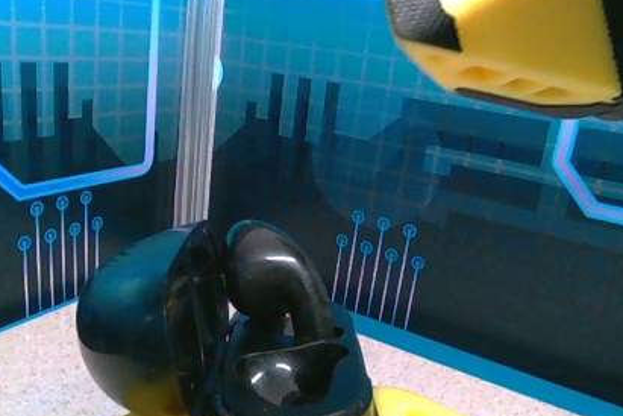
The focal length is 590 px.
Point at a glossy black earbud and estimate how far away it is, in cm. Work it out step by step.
Location: (273, 283)
Opposite edges: (265, 319), (299, 246)
Apparent size = √((299 − 265)² + (319 − 246)²) = 81 px
Physical size ≈ 1.2 cm
Depth = focal length × physical size / apparent size = 590 × 1.2 / 81 = 8.7 cm
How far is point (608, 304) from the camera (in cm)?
65.3
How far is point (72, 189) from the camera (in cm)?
74.0
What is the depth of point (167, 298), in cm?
7.3
